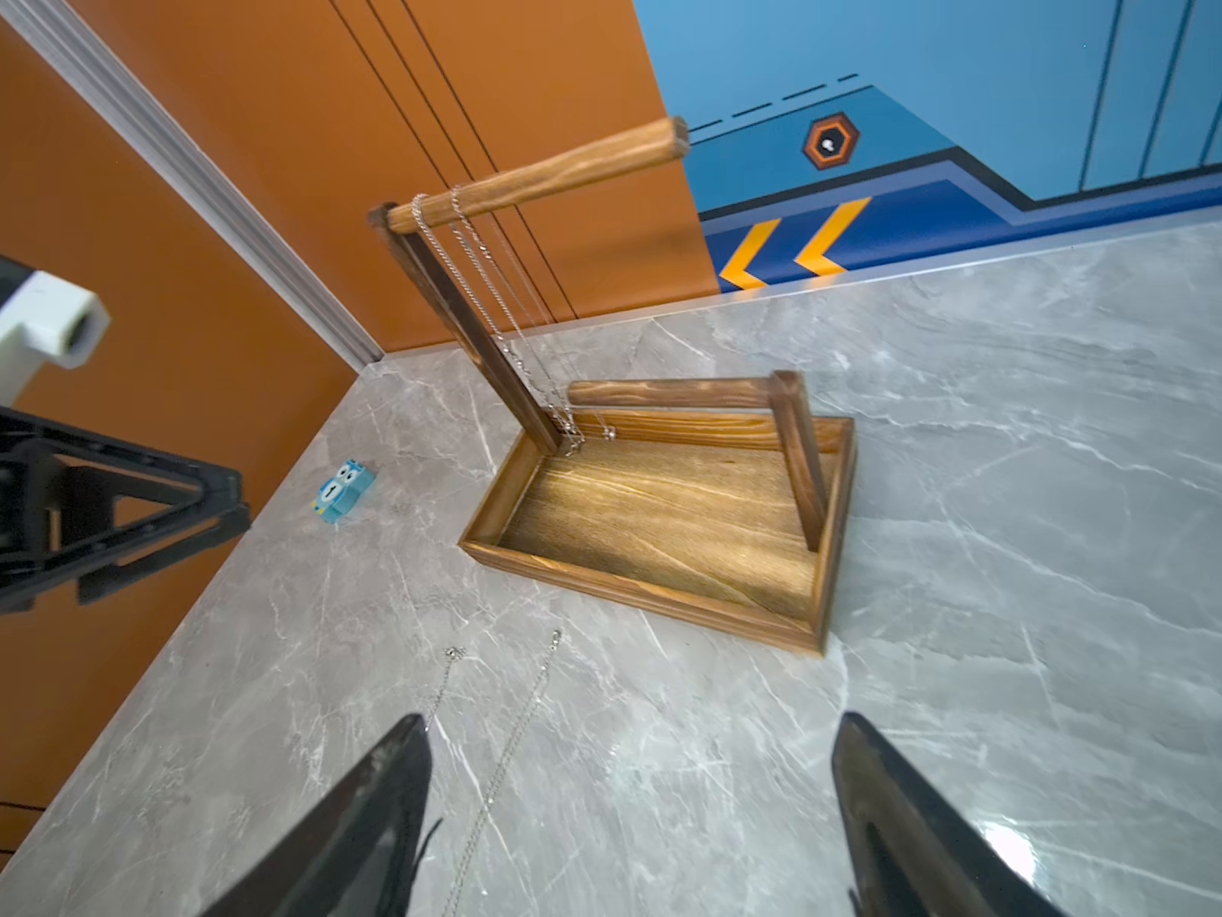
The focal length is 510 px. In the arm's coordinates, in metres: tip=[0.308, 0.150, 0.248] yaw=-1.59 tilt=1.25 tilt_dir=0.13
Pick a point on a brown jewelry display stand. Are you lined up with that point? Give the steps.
Brown jewelry display stand: at (684, 520)
Going straight down, the gripper lands at: (821, 882)
Error right in the picture ≈ -0.055 m
Error up in the picture ≈ 0.214 m
Picture right, in the arm's axes = (cos(yaw), sin(yaw)) = (cos(-1.59), sin(-1.59)) = (-0.019, -1.000)
Picture up, in the arm's axes = (-sin(yaw), cos(yaw)) = (1.000, -0.019)
Move = error right * picture right + error up * picture up = -0.055 * (-0.019, -1.000) + 0.214 * (1.000, -0.019) = (0.215, 0.051) m
Target = tip + move = (0.308, 0.150) + (0.215, 0.051) = (0.523, 0.201) m
Distance to move = sqrt(0.215^2 + 0.051^2) = 0.221 m
Lined up (within 0.02 m)? 0.221 >= 0.02, so no
